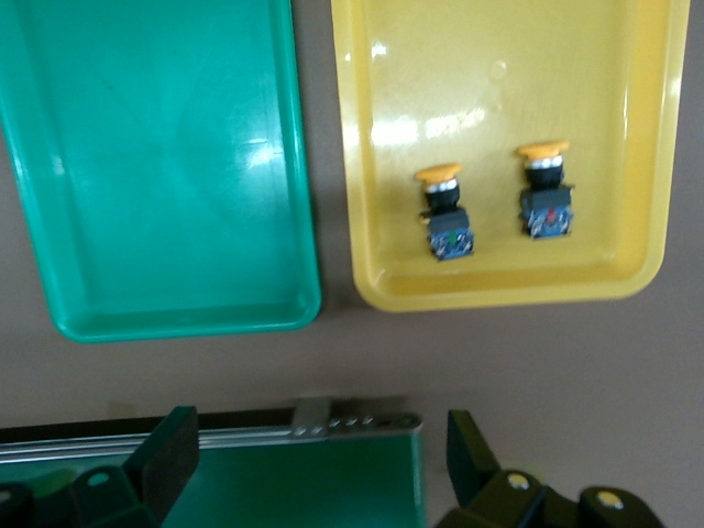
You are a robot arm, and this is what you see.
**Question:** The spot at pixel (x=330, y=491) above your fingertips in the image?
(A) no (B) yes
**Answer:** A

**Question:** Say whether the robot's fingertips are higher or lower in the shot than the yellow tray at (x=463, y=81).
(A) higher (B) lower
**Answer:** B

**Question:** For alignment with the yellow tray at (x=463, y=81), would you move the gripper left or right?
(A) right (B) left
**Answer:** A

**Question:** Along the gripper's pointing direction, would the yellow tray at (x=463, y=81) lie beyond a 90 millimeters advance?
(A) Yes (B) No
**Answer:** A

